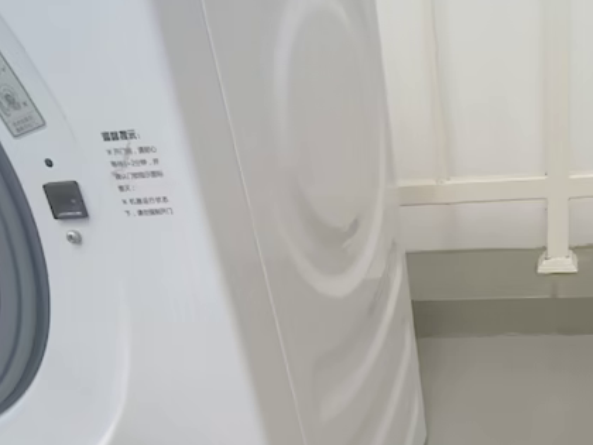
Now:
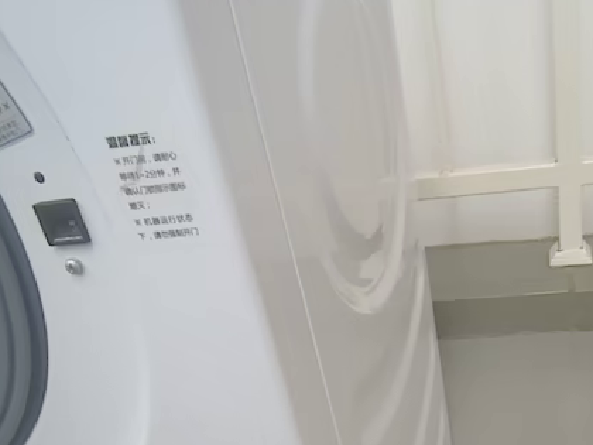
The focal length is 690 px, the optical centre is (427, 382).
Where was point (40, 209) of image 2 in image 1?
[48, 189]
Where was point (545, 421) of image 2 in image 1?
[516, 416]
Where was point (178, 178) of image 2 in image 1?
[157, 167]
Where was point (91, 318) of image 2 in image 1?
[86, 281]
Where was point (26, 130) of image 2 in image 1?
[39, 123]
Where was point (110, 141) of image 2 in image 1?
[105, 136]
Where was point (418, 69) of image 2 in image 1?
[420, 82]
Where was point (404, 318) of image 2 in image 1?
[375, 308]
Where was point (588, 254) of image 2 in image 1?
[573, 264]
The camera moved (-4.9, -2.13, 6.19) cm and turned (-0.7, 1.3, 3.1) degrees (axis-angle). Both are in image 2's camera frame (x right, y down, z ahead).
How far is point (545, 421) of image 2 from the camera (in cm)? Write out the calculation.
Same point in image 1: (516, 416)
Lens distortion: small
Without the rotation = (516, 416) rotated by (0.7, -1.3, -3.1) degrees = (502, 403)
Disparity in x = 502 − 545 = -43 px
Pixels from centre = 502 − 427 = 75 px
Depth = (focal length × move right − pixels from centre × move ahead) ÷ disparity = (690 × (-4.9) − 75 × 6.19) ÷ (-43) = (-3381 − 464.25) ÷ (-43) = -3845.25 ÷ (-43) = 89.4 cm
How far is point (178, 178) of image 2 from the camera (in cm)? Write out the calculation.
Same point in image 1: (157, 167)
Lens distortion: small
Without the rotation = (157, 167) rotated by (0.7, -1.3, -3.1) degrees = (126, 171)
Disparity in x = 126 − 178 = -52 px
Pixels from centre = 126 − 427 = -301 px
Depth = (focal length × move right − pixels from centre × move ahead) ÷ disparity = (690 × (-4.9) − (-301) × 6.19) ÷ (-52) = (-3381 − (-1863.19)) ÷ (-52) = -1517.81 ÷ (-52) = 29.2 cm
